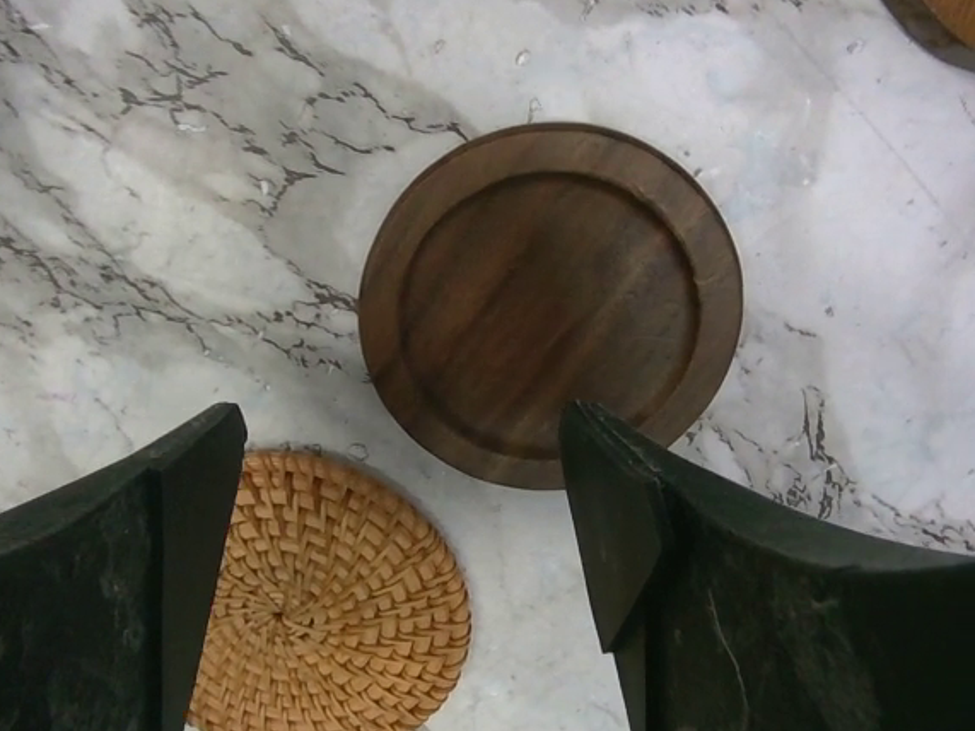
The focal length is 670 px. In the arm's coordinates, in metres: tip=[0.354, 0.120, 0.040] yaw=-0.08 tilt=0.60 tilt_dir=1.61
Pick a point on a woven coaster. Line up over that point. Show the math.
Woven coaster: pixel (338, 636)
Where the gripper would land: (409, 382)
Offset right in the image ≈ -0.021 m
Offset up in the image ≈ -0.080 m
Image right, in the arm's axes = (cos(yaw), sin(yaw)) = (cos(-0.08), sin(-0.08)) = (0.997, -0.080)
Image up, in the arm's axes = (-sin(yaw), cos(yaw)) = (0.080, 0.997)
Move = offset right * image right + offset up * image up = -0.021 * (0.997, -0.080) + (-0.080) * (0.080, 0.997) = (-0.027, -0.078) m
Target = tip + move = (0.354, 0.120) + (-0.027, -0.078) = (0.327, 0.042) m
Distance to move = sqrt((-0.027)^2 + (-0.078)^2) = 0.083 m
Lined up to begin with (within 0.02 m)? 0.083 >= 0.02, so no
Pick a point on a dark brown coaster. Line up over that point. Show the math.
Dark brown coaster: pixel (555, 267)
Where the gripper would land: (409, 382)
Offset right in the image ≈ 0.035 m
Offset up in the image ≈ 0.030 m
Image right, in the arm's axes = (cos(yaw), sin(yaw)) = (cos(-0.08), sin(-0.08)) = (0.997, -0.080)
Image up, in the arm's axes = (-sin(yaw), cos(yaw)) = (0.080, 0.997)
Move = offset right * image right + offset up * image up = 0.035 * (0.997, -0.080) + 0.030 * (0.080, 0.997) = (0.037, 0.027) m
Target = tip + move = (0.354, 0.120) + (0.037, 0.027) = (0.391, 0.147) m
Distance to move = sqrt(0.037^2 + 0.027^2) = 0.046 m
Lined up to begin with (within 0.02 m)? 0.046 >= 0.02, so no
